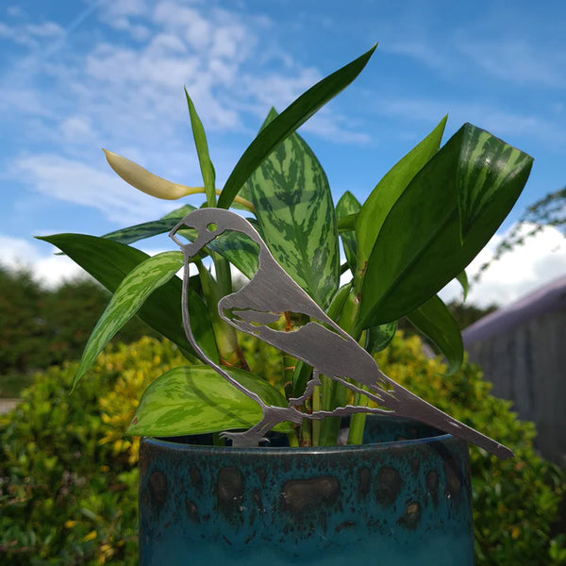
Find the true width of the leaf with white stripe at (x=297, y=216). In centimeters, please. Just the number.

3.9

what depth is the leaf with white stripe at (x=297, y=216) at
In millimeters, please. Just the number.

457

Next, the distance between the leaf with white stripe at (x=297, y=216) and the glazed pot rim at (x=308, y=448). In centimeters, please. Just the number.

12.8

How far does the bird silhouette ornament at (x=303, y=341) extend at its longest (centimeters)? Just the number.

17.6

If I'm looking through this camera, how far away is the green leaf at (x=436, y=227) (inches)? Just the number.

14.9

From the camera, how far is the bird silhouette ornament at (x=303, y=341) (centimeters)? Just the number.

39.0

